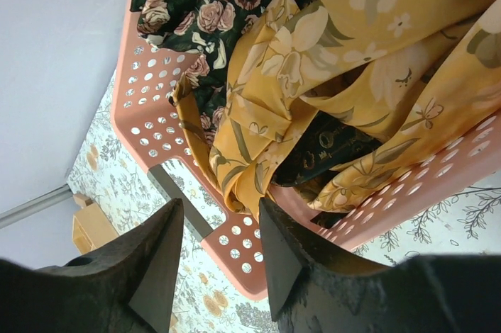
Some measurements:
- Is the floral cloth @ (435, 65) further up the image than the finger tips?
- Yes
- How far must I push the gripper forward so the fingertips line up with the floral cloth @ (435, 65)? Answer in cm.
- 3.9 centimeters
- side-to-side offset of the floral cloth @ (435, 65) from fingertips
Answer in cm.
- Right 9.5 centimeters
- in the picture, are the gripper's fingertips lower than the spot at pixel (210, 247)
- No
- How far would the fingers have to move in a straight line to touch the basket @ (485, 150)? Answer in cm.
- 10.7 centimeters
